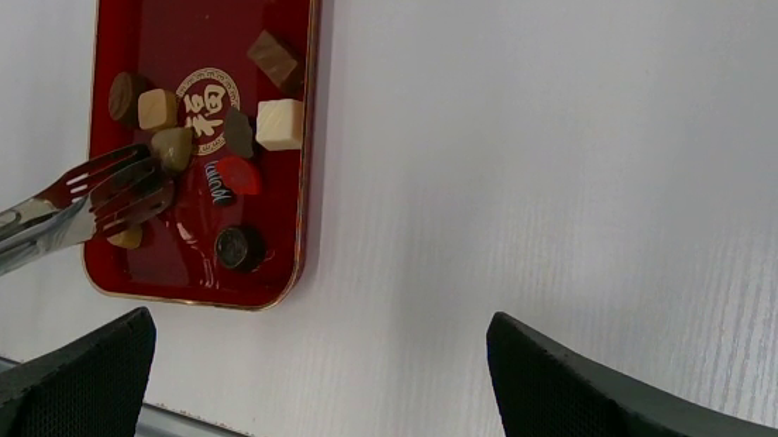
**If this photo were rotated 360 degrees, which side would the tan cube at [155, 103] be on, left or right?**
left

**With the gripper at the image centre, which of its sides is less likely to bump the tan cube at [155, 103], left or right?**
right

